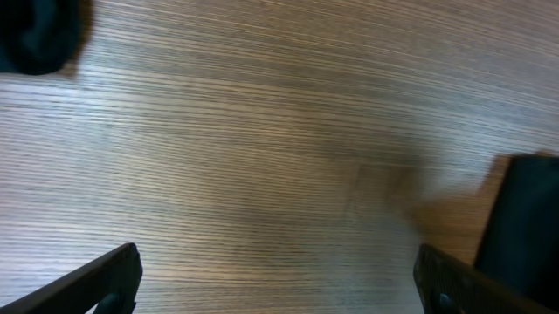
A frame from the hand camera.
In the wrist camera image, what side-to-side and up-down translation aligns the tool tip with the fabric seen at (39, 22)? Use inches. Format: JSON Positive means right and down.
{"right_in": -4.4, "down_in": -2.8}
What distance is the fabric seen at (39, 22) from the camera at? Use inches. Format: JSON
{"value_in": 5.2}
